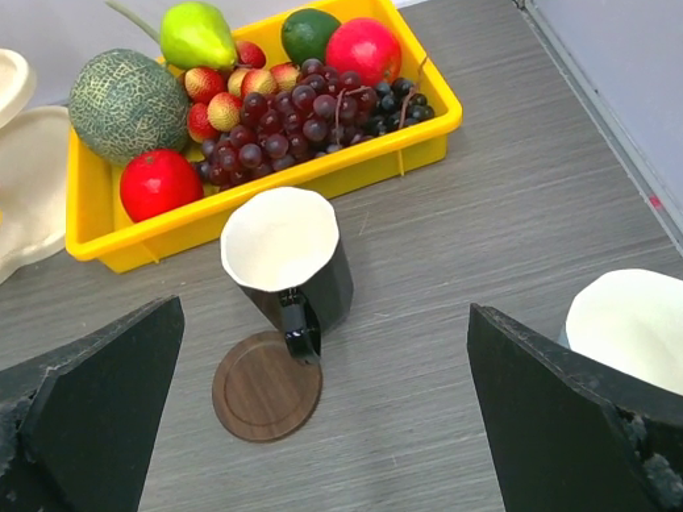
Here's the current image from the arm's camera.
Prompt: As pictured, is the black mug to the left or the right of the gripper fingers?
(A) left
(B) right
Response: A

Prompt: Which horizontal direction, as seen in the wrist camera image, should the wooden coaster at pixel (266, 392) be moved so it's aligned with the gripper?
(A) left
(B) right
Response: B

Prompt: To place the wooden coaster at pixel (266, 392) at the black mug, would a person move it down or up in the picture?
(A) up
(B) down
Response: A

